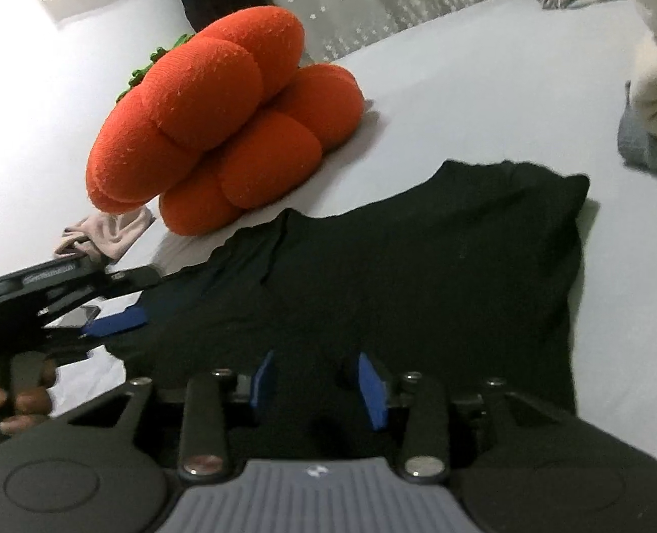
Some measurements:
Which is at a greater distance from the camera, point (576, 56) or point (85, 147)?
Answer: point (85, 147)
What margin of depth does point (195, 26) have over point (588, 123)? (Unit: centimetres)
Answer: 179
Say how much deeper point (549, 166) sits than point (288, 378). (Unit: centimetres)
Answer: 3
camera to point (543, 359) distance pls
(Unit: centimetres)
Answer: 13
